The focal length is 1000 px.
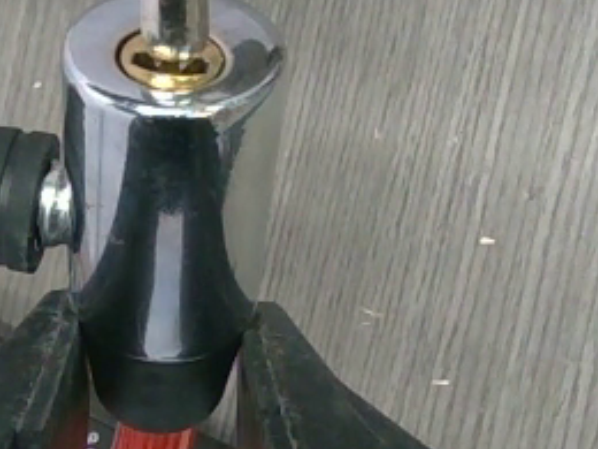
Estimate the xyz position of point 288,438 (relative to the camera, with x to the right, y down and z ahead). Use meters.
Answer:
(-0.001, 0.020, 0.092)

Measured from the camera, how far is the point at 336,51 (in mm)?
253

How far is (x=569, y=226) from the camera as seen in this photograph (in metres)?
0.23

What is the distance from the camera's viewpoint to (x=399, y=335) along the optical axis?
0.24m

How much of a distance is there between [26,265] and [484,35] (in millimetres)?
155

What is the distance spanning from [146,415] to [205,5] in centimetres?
5.9

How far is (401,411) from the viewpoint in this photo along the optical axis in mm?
243

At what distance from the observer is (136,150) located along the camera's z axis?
0.10 metres

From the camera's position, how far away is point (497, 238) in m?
0.24

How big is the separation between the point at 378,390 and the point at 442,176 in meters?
0.05

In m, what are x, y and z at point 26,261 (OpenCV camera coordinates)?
(-0.033, 0.004, 0.116)

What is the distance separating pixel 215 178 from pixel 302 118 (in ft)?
0.50

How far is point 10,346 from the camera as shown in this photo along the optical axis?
0.12m

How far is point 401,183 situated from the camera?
0.25 meters

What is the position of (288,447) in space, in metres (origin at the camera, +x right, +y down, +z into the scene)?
(-0.001, 0.020, 0.090)

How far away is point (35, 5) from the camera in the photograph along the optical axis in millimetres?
279
